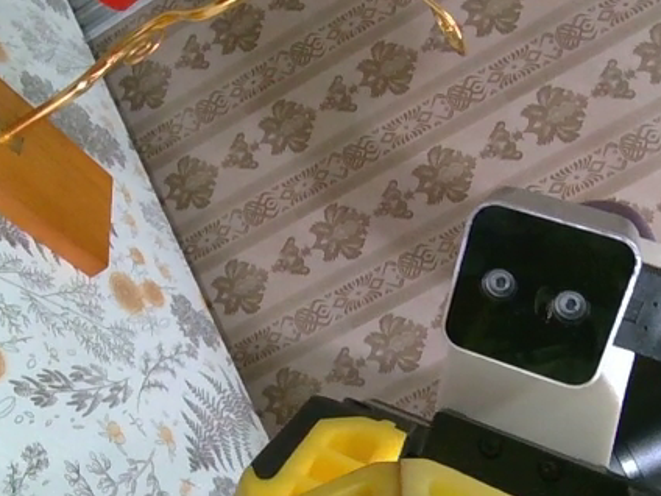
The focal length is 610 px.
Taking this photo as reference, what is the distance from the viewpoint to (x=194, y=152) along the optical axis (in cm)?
75.8

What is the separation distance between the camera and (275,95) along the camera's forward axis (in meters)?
0.74

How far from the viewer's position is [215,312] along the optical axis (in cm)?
73.3

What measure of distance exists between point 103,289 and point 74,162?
113 mm

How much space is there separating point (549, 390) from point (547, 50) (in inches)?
23.26

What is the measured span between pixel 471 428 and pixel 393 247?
52.6 centimetres

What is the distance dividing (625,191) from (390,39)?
0.31 metres

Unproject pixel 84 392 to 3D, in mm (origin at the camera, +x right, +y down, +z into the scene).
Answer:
(-169, 100, 433)

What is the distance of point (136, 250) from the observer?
59.8 centimetres

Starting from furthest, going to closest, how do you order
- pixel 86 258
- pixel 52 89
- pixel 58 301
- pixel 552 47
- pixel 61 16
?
1. pixel 61 16
2. pixel 552 47
3. pixel 52 89
4. pixel 86 258
5. pixel 58 301

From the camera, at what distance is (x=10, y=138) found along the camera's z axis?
1.556 ft

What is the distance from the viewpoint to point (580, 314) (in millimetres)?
145

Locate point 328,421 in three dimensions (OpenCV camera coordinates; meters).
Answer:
(0.000, 0.042, 0.146)

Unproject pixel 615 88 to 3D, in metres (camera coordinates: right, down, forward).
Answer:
(0.307, -0.173, 0.633)

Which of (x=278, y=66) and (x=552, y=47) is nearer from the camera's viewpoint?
(x=552, y=47)

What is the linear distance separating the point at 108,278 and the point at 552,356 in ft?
1.49

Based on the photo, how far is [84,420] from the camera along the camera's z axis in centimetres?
41.9

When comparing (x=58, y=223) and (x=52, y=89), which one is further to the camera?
(x=52, y=89)

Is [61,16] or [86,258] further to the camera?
[61,16]

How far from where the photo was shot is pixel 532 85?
2.156 ft

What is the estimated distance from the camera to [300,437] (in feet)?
0.46

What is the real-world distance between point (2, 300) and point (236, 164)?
0.37m

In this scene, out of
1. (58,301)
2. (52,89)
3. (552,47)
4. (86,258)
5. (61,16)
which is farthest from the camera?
(61,16)
